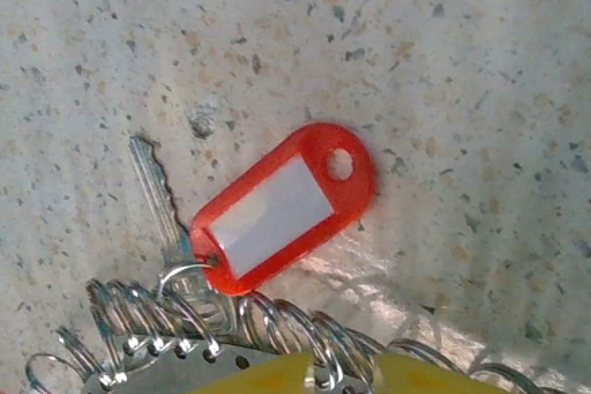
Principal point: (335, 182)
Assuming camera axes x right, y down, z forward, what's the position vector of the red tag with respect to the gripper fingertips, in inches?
-0.5, -1.2, 0.8
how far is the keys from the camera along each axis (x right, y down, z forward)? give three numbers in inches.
-1.8, 0.1, 5.1
